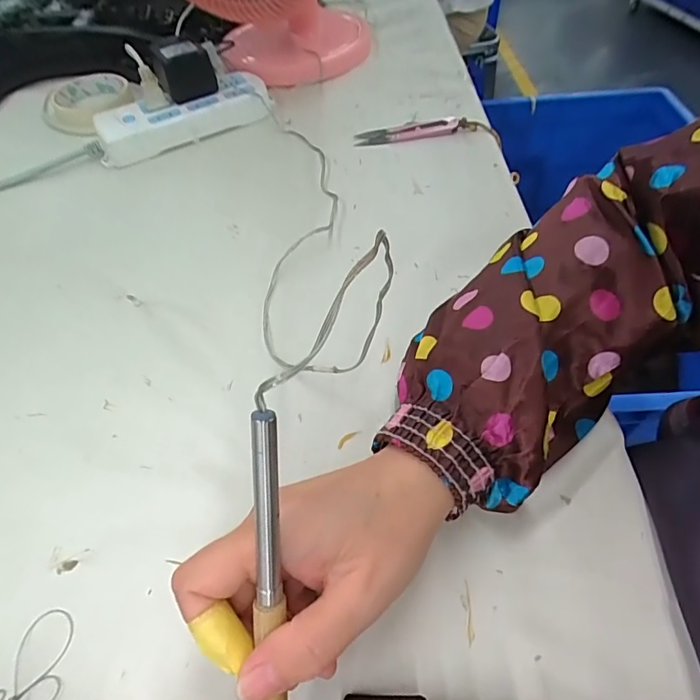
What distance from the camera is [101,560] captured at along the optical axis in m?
0.25

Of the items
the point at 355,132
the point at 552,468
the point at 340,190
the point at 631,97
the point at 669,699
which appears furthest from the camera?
the point at 631,97

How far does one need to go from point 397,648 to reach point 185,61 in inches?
21.42

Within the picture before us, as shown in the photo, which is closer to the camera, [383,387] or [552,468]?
[552,468]

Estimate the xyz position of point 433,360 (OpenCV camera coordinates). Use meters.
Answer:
(0.044, 0.005, 0.248)

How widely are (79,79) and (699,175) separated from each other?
68.0 cm

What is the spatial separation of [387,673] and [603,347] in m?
0.19

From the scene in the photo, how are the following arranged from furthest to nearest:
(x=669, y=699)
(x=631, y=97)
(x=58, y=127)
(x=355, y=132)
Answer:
1. (x=631, y=97)
2. (x=58, y=127)
3. (x=355, y=132)
4. (x=669, y=699)

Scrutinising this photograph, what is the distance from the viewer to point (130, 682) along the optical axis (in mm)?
217

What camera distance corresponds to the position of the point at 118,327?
1.160 ft

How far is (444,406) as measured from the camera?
0.23 metres

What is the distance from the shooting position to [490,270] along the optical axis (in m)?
0.29

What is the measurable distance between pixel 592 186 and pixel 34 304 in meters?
0.41

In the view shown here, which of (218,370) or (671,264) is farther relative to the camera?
(218,370)

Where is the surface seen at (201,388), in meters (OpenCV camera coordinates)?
(-0.099, 0.026, 0.316)

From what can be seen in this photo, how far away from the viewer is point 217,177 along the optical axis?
1.544 ft

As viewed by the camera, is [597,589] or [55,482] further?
[55,482]

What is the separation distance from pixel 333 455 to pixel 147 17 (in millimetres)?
669

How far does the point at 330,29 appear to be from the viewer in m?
0.69

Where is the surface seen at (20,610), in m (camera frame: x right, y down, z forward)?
(-0.165, 0.130, 0.239)

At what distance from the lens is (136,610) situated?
236 millimetres

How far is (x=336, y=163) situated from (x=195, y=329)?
0.754ft

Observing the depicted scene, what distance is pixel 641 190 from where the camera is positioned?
25.6 centimetres
